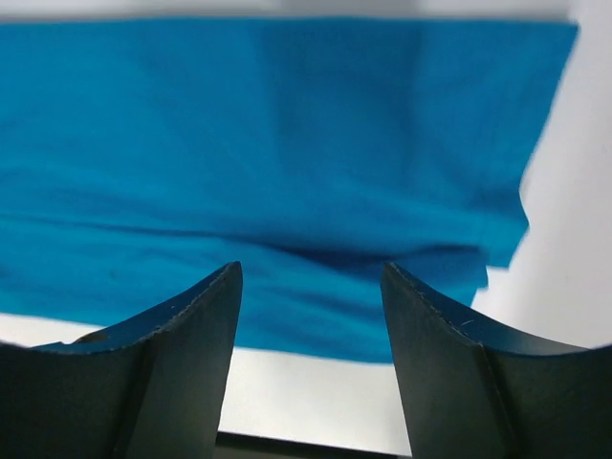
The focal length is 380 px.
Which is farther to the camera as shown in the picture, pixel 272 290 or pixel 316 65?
pixel 272 290

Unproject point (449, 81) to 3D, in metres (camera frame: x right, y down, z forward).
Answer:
(0.063, -0.072, 0.158)

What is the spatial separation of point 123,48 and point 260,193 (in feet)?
0.33

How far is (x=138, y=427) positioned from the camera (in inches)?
2.52

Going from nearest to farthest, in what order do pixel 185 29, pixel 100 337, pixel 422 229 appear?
1. pixel 100 337
2. pixel 185 29
3. pixel 422 229

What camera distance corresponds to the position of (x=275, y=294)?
0.811ft

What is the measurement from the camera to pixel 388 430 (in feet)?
1.09

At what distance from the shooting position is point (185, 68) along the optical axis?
0.17m

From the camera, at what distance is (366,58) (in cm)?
15.7

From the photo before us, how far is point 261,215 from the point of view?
0.703 feet

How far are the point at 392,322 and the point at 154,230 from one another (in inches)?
6.80

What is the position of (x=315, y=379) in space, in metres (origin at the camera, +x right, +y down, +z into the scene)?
(0.005, 0.117, 0.306)

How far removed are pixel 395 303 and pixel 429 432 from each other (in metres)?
0.04

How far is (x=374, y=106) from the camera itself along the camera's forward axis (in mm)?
169

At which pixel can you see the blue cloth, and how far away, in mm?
[287,152], 190 mm

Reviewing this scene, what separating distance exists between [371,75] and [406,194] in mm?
63

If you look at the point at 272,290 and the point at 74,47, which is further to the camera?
the point at 272,290

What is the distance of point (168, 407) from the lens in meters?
0.08
